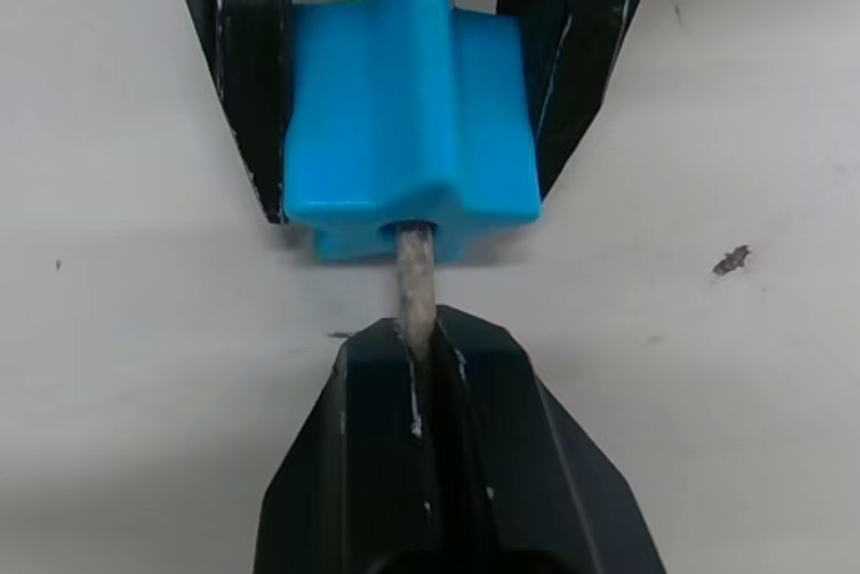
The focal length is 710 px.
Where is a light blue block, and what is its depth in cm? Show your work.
Pixel: (409, 126)
Endpoints: (294, 110), (527, 110)
Size in pixels = 527 - 294 = 233 px
Real size ≈ 2.9 cm
Depth = focal length × real size / size in pixels = 710 × 2.9 / 233 = 8.8 cm
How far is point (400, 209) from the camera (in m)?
0.085
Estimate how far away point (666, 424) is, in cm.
10.2
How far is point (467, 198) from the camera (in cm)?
8.5
